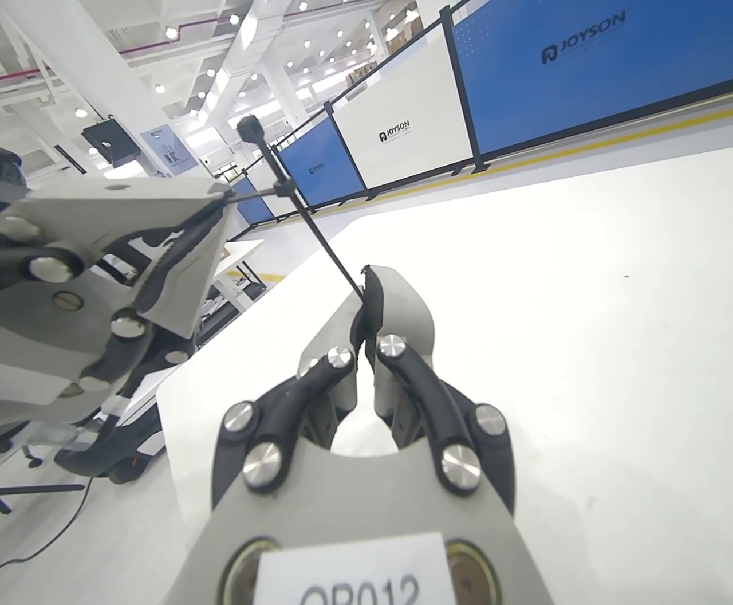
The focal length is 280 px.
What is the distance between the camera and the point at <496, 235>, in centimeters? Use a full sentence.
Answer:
Looking through the camera, the point at <496, 235> is about 34.7 cm away.
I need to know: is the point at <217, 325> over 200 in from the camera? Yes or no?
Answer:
no
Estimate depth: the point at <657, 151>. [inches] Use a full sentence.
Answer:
Measured from the camera, the point at <657, 151> is 51.9 in away.
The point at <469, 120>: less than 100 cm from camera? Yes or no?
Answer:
no
